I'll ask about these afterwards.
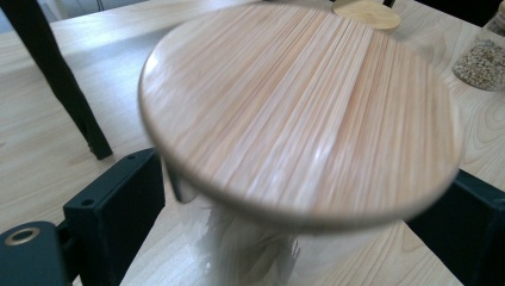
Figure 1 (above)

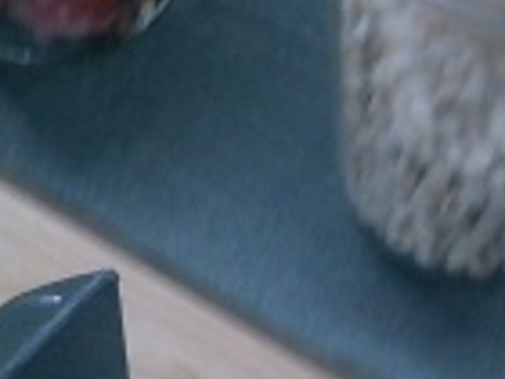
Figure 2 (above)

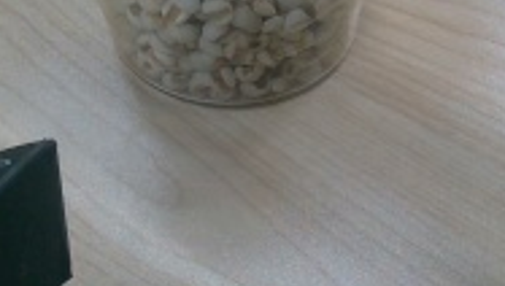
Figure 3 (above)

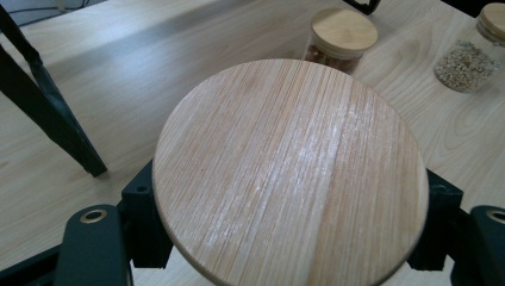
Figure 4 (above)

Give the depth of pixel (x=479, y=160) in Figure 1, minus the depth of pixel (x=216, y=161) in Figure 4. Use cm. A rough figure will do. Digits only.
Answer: 24
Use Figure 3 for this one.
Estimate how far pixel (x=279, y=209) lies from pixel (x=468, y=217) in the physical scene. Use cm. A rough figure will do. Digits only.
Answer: 5
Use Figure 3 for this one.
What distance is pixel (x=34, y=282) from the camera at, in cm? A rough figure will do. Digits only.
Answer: 9
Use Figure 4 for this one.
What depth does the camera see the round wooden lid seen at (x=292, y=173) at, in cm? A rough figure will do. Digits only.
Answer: 7
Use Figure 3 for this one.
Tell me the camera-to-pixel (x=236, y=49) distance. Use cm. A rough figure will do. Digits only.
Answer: 15
